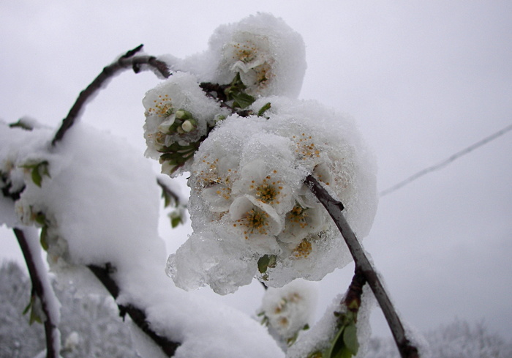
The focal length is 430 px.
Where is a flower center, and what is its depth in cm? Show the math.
Location: (254, 222)
Endpoints: (234, 225), (268, 216)
Apparent size = sqrt((268 - 234)**2 + (225 - 216)**2) = 35 px
Actual size ~ 1.5 cm
Depth = focal length * actual size / apparent size = 430 * 1.5 / 35 = 18.4 cm
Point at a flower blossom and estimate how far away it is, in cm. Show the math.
Location: (177, 121)
Endpoints: (164, 173), (189, 74)
Apparent size = sqrt((189 - 164)**2 + (173 - 74)**2) = 102 px
Actual size ~ 5.5 cm
Depth = focal length * actual size / apparent size = 430 * 5.5 / 102 = 23.2 cm
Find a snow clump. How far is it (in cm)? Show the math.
Location: (273, 198)
Endpoints: (181, 287), (352, 121)
Apparent size = sqrt((352 - 181)**2 + (287 - 121)**2) = 238 px
Actual size ~ 10.5 cm
Depth = focal length * actual size / apparent size = 430 * 10.5 / 238 = 19.0 cm
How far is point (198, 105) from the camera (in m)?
0.230
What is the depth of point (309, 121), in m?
0.205
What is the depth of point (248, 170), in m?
0.183
